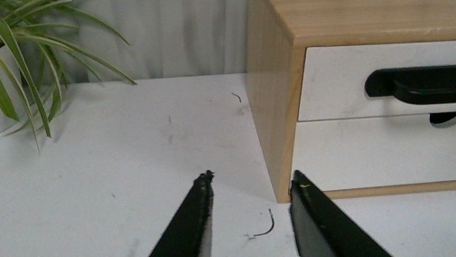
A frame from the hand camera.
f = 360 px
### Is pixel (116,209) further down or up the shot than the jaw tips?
Down.

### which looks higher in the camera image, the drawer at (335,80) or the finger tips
The drawer at (335,80).

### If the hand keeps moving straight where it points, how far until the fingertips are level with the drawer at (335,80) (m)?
0.216 meters.

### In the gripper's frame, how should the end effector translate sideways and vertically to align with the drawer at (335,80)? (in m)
0.108 meters to the right, 0.086 meters down.

